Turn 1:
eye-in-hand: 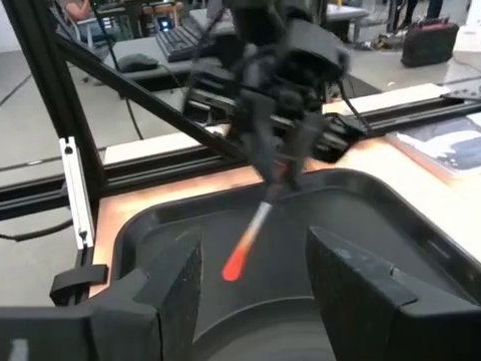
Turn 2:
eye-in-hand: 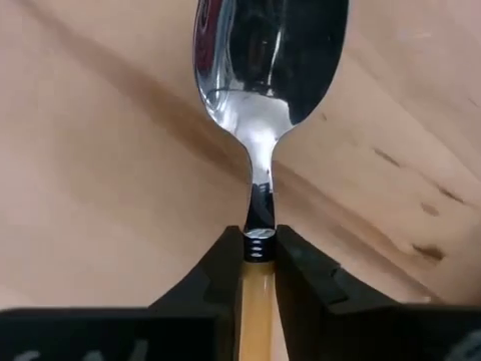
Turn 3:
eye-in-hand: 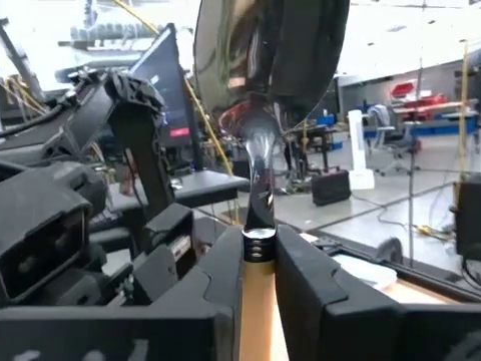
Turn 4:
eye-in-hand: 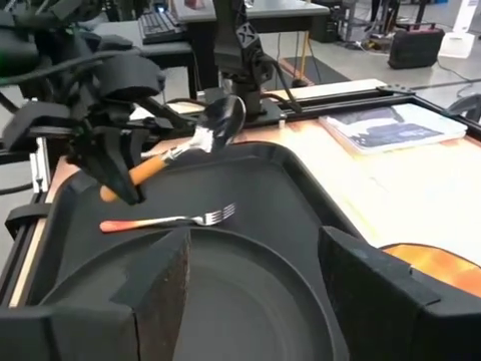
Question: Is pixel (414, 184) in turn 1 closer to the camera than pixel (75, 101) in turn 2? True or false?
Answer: False

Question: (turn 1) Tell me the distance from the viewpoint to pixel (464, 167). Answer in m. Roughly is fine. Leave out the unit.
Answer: 0.48

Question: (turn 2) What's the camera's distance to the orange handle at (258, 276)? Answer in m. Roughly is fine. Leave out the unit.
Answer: 0.10

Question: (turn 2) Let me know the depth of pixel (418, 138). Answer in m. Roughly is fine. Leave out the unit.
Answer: 0.12

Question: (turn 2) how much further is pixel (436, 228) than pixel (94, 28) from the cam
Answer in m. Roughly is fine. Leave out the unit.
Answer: 0.04

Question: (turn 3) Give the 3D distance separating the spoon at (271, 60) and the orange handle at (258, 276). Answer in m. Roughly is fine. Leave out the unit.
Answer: 0.06

